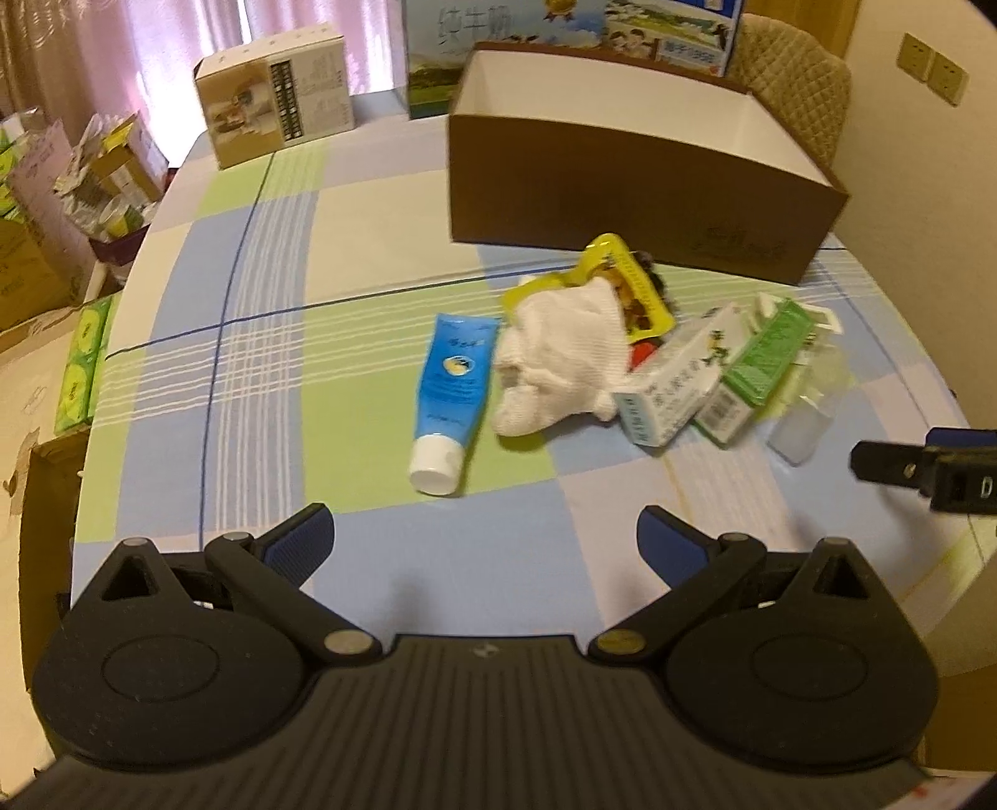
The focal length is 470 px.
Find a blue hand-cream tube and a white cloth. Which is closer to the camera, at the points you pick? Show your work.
Blue hand-cream tube: at (458, 361), depth ≈ 30.2 cm
White cloth: at (562, 356), depth ≈ 24.3 cm
Comparison: 24.3 < 30.2
Closer to the camera: white cloth
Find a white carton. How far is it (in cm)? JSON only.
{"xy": [666, 389], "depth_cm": 25.6}
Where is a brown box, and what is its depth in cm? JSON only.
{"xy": [569, 144], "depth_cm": 29.1}
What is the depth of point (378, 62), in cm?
117.9
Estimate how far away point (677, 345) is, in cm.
27.6
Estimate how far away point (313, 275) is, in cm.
35.8
